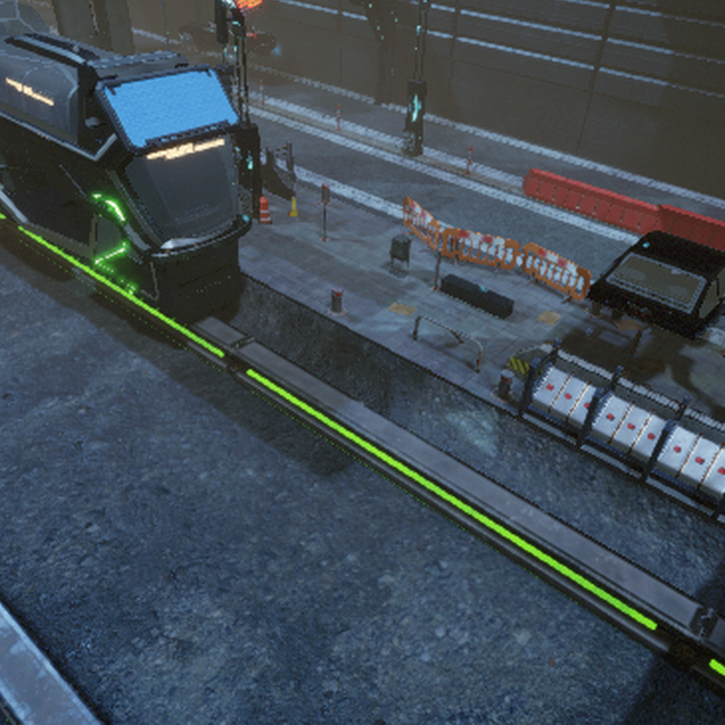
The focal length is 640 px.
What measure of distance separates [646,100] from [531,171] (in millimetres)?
5227

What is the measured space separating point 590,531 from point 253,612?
5.84 m

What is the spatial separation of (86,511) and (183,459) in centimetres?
189

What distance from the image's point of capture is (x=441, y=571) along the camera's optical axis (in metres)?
10.4

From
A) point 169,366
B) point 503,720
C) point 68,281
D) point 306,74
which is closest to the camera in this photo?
point 503,720

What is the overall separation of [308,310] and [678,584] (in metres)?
9.21

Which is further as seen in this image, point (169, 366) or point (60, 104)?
point (169, 366)

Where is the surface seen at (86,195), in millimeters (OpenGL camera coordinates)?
(-5612, 3376, -13202)

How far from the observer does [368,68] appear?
1128 inches

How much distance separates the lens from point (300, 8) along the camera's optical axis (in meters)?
29.4

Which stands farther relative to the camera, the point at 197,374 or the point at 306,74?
the point at 306,74

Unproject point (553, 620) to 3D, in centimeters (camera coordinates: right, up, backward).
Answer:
(298, -404, -973)

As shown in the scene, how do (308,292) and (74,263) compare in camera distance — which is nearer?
(308,292)

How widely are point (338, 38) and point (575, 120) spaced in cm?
1185

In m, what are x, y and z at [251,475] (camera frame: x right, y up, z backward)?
(-2.07, -2.13, -11.89)

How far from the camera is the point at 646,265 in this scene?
1381 centimetres

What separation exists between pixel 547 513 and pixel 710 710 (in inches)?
137

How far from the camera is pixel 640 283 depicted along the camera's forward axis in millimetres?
12296

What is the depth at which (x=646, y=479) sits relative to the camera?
10618 mm

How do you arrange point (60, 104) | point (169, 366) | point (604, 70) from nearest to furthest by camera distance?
point (60, 104)
point (169, 366)
point (604, 70)

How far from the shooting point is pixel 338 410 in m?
12.4

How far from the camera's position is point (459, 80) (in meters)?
26.0

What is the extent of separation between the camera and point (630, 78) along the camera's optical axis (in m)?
21.5
